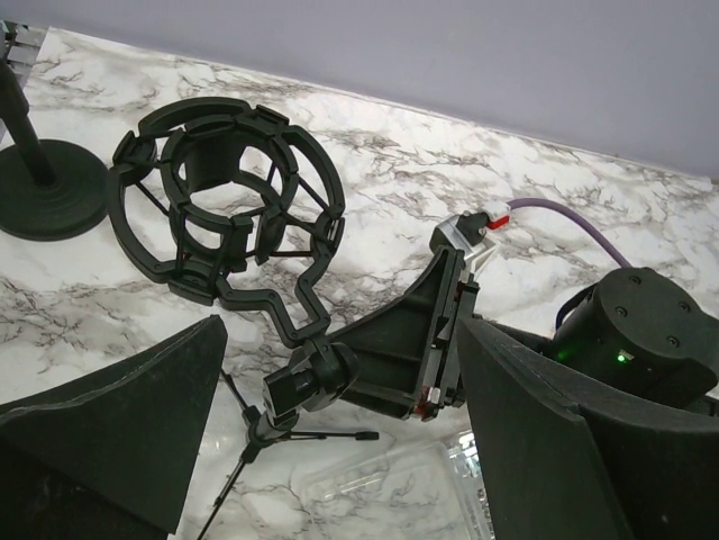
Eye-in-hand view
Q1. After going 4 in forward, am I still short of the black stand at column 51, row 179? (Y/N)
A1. Y

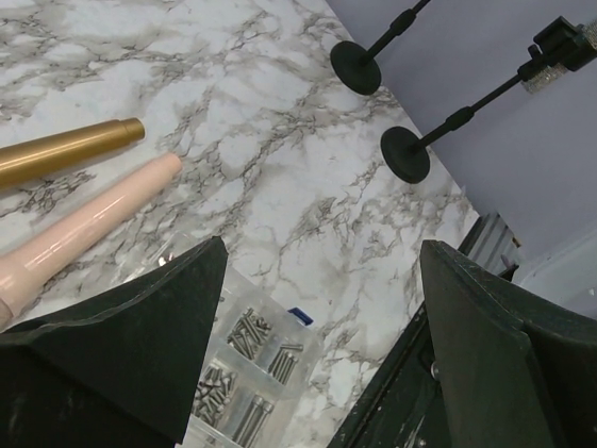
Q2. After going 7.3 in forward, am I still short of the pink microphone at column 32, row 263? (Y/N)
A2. N

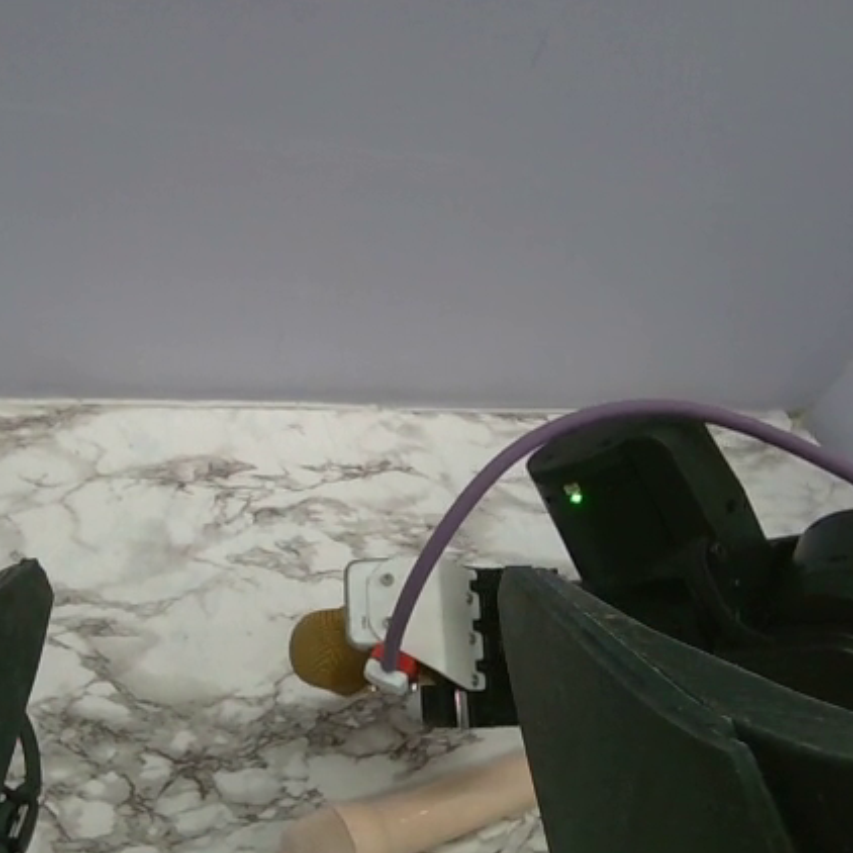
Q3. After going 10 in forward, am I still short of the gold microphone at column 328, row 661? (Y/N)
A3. N

